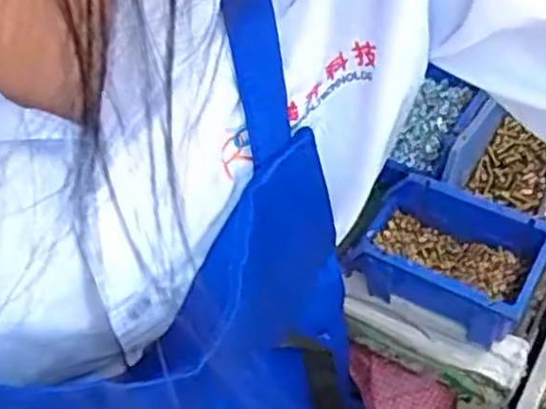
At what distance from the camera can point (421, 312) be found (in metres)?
0.647

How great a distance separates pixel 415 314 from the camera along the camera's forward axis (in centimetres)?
64.9

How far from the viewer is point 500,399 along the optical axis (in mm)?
602

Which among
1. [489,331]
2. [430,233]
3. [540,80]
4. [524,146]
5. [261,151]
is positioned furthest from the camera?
[524,146]

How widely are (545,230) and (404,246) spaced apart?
125 millimetres

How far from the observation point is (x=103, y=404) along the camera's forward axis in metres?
0.385

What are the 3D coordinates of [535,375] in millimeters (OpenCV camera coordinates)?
(232, 151, 636)

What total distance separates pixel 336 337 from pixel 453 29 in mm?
378

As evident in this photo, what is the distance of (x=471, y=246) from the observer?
666 mm

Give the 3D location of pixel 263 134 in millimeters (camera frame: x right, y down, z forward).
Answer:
(-4, -27, 275)

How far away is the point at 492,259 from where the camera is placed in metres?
0.652

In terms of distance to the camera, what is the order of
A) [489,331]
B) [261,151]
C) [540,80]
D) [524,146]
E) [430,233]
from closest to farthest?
[540,80]
[261,151]
[489,331]
[430,233]
[524,146]

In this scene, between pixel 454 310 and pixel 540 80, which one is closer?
pixel 540 80

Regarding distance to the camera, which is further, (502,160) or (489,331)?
(502,160)

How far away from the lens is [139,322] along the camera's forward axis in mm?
311

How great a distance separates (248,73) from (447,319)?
439 millimetres

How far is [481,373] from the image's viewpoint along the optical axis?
2.011 ft

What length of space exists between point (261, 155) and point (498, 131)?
551 mm

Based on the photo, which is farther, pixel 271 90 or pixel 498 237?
pixel 498 237

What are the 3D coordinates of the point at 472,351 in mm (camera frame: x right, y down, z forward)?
(173, 128, 623)

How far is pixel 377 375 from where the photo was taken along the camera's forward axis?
75.9 cm

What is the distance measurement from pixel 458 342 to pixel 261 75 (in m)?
0.439
